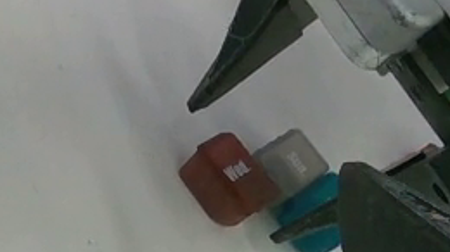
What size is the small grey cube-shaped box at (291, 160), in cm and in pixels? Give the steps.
Physical size ≈ 2.6 cm
Endpoints: (276, 139), (307, 183)
Apparent size = sqrt((307 - 276)^2 + (183 - 139)^2) = 54 px
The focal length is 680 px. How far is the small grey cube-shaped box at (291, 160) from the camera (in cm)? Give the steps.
Depth = focal length * physical size / apparent size = 680 * 2.6 / 54 = 32.7 cm
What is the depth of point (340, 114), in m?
0.405
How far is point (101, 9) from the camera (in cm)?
36.6
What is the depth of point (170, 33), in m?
0.380
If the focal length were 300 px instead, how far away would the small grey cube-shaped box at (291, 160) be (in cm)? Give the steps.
Depth = focal length * physical size / apparent size = 300 * 2.6 / 54 = 14.4 cm
